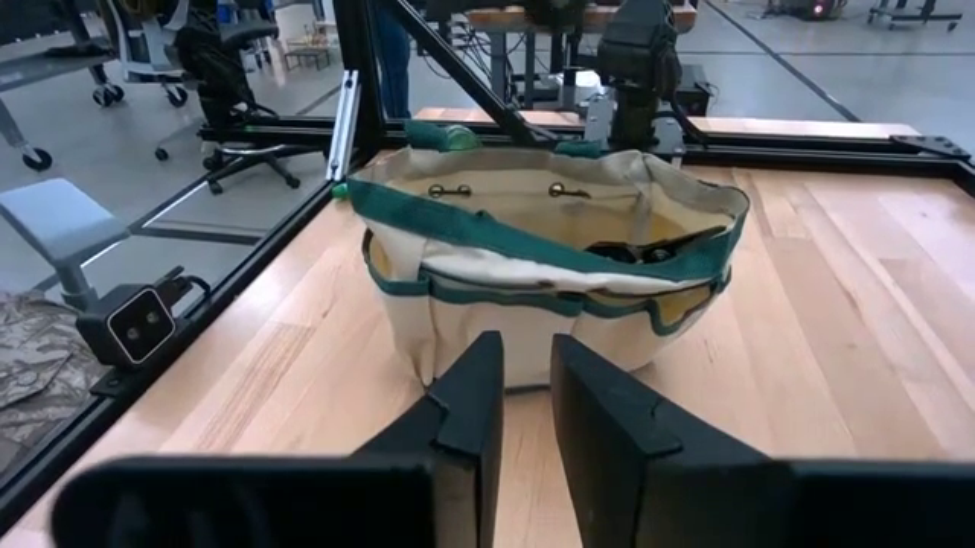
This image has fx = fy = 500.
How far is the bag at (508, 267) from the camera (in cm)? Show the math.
Real size ≈ 19.7 cm
Edges: (367, 264), (730, 272)
Size in the image = √((730 - 367)² + (272 - 264)²) = 363 px
Depth = focal length · real size / size in the image = 500 · 19.7 / 363 = 27.1 cm
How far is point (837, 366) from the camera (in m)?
0.343
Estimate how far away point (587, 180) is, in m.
0.317
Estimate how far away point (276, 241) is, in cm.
50.4
